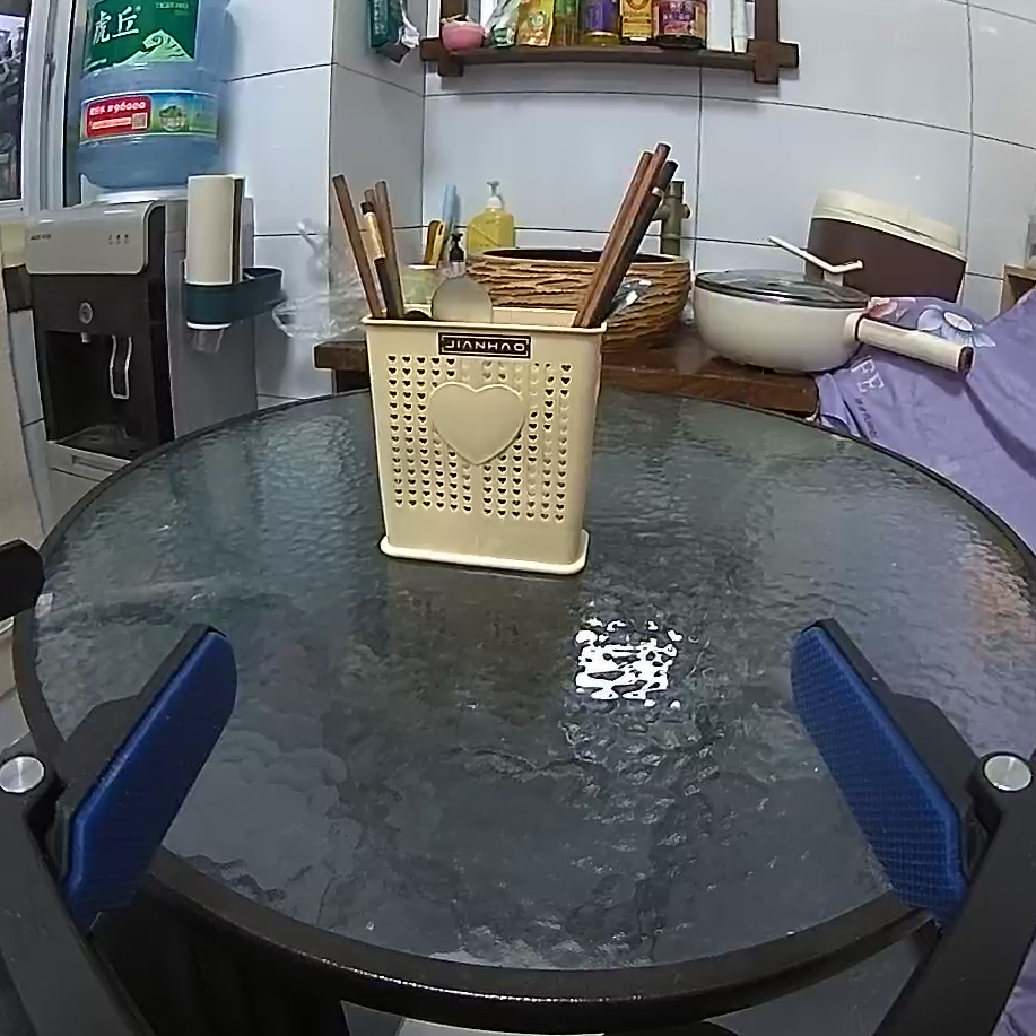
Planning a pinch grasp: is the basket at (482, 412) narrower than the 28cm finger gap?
Yes.
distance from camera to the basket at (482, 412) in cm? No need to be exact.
41cm.
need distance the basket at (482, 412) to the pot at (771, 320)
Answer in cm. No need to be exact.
67cm.
